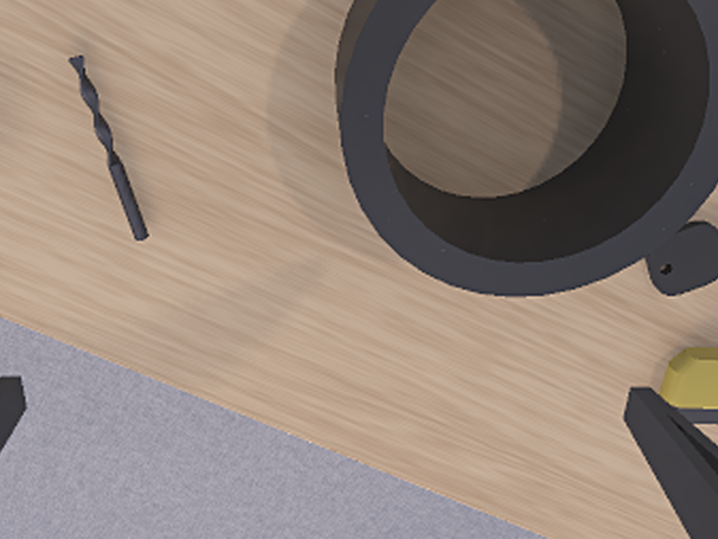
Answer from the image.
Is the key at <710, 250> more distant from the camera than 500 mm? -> no
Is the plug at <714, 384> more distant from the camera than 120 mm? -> yes
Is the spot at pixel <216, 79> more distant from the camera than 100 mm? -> yes
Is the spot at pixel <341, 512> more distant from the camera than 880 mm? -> yes
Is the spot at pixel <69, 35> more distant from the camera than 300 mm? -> no
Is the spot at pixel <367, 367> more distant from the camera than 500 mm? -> no
